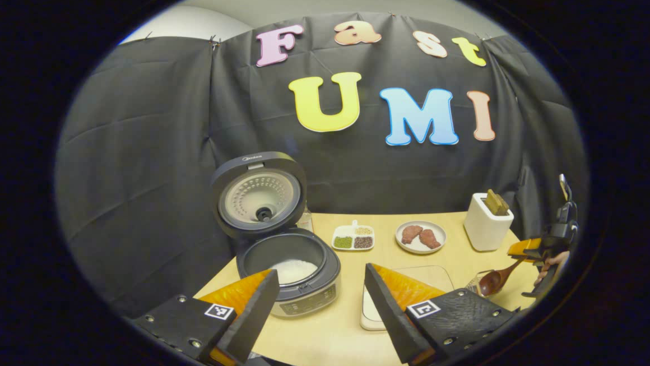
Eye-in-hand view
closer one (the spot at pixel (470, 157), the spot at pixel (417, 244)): The spot at pixel (417, 244).
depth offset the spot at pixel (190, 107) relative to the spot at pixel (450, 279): 357 mm.
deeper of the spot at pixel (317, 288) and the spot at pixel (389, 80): The spot at pixel (389, 80).
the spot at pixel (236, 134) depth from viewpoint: 886 mm.
